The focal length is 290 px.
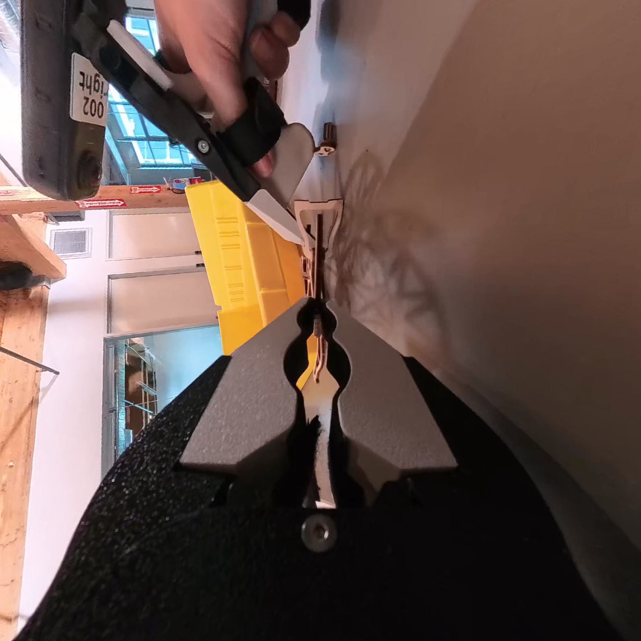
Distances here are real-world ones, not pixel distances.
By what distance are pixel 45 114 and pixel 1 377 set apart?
15.446 feet

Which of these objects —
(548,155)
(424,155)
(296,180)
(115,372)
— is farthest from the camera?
(115,372)

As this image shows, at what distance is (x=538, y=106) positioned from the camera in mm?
69

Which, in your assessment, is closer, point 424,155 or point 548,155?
point 548,155

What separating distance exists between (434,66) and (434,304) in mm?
77

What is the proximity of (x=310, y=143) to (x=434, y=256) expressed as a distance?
12.8 centimetres

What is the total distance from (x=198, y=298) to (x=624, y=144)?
4656 millimetres

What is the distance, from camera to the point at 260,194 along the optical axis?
0.186 meters

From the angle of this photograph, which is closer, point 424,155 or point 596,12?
point 596,12

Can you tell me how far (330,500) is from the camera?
0.314 m

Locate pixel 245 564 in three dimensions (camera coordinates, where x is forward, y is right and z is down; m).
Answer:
(0.044, -0.012, 0.039)

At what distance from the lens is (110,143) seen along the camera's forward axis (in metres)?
4.572

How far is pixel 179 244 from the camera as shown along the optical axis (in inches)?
182.12

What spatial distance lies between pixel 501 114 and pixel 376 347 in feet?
0.235

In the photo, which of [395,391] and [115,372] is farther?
[115,372]

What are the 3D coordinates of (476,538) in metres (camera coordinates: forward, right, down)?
(0.048, 0.027, 0.037)

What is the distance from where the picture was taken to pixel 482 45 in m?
0.081

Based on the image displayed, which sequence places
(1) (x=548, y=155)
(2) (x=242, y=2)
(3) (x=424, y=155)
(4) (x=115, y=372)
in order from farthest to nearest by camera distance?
1. (4) (x=115, y=372)
2. (2) (x=242, y=2)
3. (3) (x=424, y=155)
4. (1) (x=548, y=155)

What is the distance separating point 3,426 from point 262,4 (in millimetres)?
4654

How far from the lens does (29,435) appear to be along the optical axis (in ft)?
10.125

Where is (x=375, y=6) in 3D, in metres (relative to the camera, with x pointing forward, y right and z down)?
(0.124, 0.022, -0.127)

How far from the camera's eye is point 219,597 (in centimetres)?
4.1

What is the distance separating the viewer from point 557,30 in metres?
0.064
